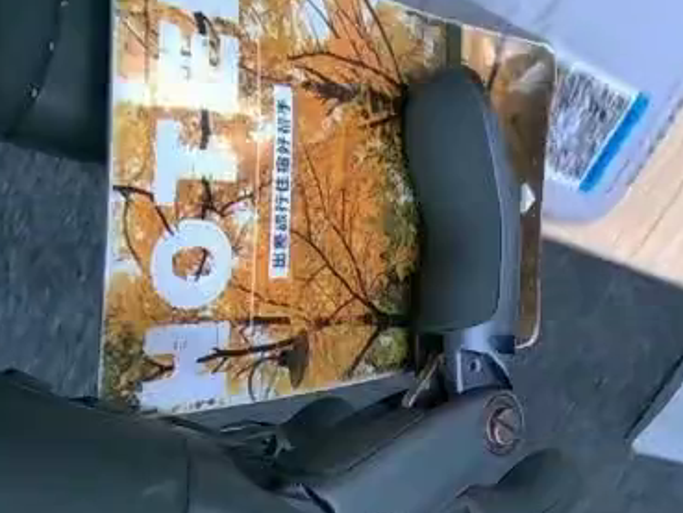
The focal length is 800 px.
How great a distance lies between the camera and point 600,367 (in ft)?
4.214

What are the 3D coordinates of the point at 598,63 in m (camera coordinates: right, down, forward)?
(0.049, -0.036, 0.147)

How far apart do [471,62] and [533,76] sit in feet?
0.043

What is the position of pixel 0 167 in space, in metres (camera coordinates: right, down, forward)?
(-0.399, -0.105, 1.005)

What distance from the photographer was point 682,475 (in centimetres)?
148.7

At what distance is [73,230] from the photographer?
3.501 feet

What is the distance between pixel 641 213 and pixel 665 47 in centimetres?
6.9

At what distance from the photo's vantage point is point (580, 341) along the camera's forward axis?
4.082ft

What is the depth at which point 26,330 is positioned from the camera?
1128mm

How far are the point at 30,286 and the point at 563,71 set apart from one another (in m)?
1.047

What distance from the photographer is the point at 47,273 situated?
1090 millimetres

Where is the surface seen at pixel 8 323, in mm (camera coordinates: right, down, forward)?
(-434, 88, 1115)

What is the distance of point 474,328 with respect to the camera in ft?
0.423

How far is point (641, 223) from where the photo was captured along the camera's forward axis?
0.684ft

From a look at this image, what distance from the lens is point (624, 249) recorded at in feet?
0.695
